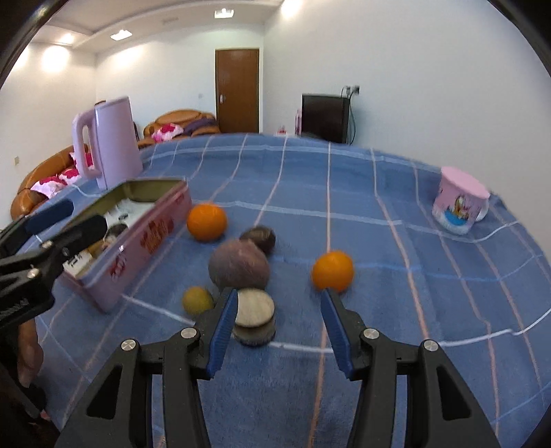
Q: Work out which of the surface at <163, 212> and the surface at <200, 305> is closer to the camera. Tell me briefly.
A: The surface at <200, 305>.
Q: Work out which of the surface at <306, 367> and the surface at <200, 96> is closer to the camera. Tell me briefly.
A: The surface at <306, 367>.
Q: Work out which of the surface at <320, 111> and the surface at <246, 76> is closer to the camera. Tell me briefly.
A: The surface at <320, 111>.
